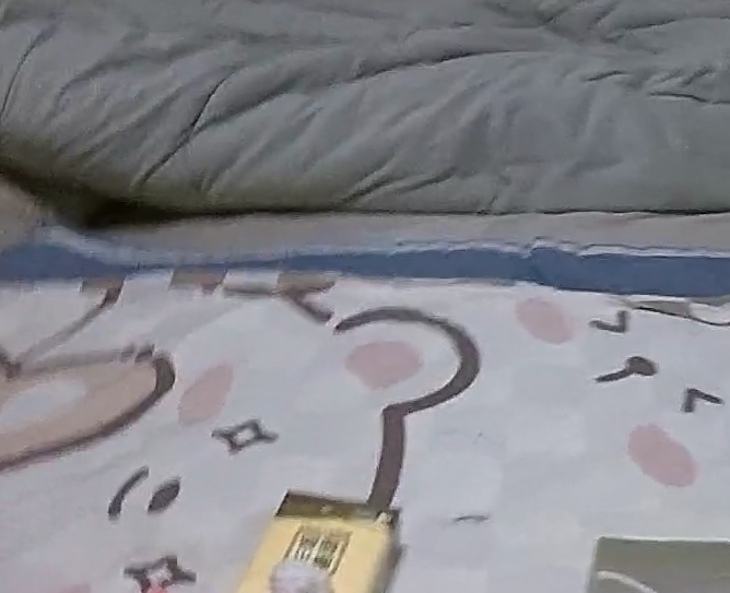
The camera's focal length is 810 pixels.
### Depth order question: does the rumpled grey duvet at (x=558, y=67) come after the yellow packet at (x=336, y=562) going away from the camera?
Yes

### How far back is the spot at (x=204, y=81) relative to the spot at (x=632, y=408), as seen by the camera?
0.314 metres

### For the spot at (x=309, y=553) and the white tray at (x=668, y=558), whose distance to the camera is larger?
The spot at (x=309, y=553)

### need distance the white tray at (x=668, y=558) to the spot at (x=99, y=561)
0.258 metres

